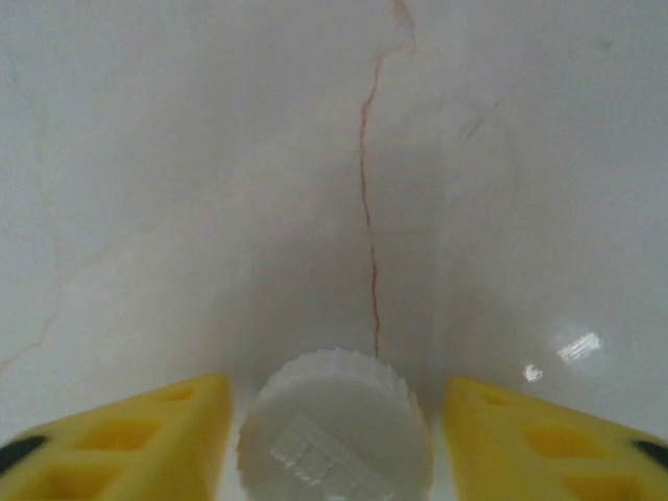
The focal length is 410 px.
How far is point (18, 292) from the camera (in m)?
0.102
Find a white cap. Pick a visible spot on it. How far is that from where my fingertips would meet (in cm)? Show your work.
Where the fingertips would meet: at (337, 397), depth ≈ 9.4 cm
White cap: at (335, 428), depth ≈ 8.4 cm
Ahead = object depth - fingertip depth = 8.4 - 9.4 = -1.0 cm
Right of the fingertips ≈ -0.1 cm
Down from the fingertips ≈ 0.3 cm
Straight-line distance = sqrt(ahead^2 + right^2 + down^2) = sqrt((-1.0)^2 + (-0.1)^2 + 0.3^2) = 1.0 cm
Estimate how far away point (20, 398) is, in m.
0.106
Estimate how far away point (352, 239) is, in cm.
9.2
